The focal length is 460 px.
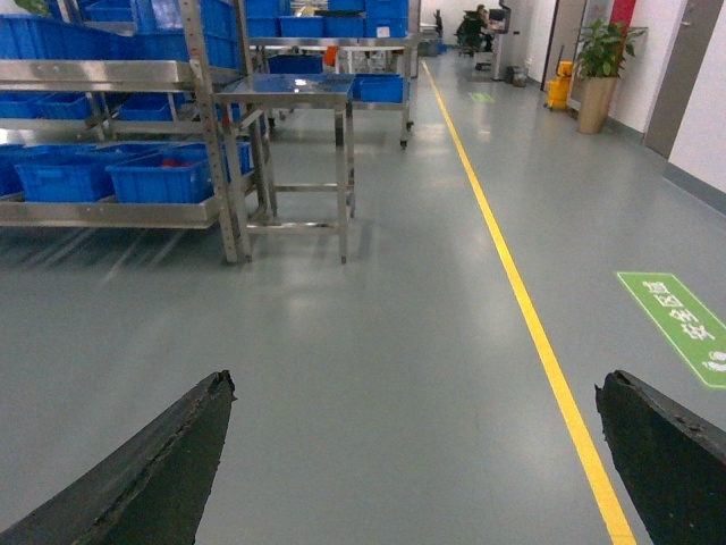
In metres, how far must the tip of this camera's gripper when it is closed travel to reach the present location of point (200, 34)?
1.938

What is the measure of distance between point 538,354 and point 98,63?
6.115 ft

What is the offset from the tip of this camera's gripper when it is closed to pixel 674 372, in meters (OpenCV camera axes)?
(1.024, 0.285, 1.439)

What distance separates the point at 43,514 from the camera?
0.061 meters

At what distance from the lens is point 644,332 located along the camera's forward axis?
173.8 centimetres

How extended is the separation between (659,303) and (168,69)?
212.1 centimetres

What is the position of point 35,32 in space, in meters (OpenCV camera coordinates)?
(-1.186, -0.889, 1.627)

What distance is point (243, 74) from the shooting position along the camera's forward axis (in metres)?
2.304

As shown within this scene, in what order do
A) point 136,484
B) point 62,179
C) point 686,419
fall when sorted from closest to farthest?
point 136,484 < point 686,419 < point 62,179

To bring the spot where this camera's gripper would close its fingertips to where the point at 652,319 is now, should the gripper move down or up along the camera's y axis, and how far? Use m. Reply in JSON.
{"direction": "down", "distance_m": 0.125}

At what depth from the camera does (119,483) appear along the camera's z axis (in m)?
0.066

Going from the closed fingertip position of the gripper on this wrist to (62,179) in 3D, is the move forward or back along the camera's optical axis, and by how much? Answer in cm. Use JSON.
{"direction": "forward", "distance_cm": 180.9}

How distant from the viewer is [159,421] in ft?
0.264

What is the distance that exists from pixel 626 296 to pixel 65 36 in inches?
98.42

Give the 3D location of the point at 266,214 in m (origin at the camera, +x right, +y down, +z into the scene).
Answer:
(-0.611, -0.402, 2.692)

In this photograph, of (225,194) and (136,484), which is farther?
(225,194)

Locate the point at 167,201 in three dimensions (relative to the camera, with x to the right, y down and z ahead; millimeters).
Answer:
(-844, -337, 1902)

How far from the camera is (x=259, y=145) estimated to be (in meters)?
2.466

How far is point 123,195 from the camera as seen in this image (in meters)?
1.903

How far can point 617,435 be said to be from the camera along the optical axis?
0.310ft

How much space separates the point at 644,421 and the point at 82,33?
93.01 inches

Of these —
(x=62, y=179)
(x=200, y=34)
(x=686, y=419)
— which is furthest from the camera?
(x=62, y=179)

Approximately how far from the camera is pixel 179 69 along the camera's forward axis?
162.7 cm

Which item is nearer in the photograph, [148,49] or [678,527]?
[678,527]

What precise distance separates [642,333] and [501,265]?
672 millimetres

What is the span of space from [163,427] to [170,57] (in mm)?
2370

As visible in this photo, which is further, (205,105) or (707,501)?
(205,105)
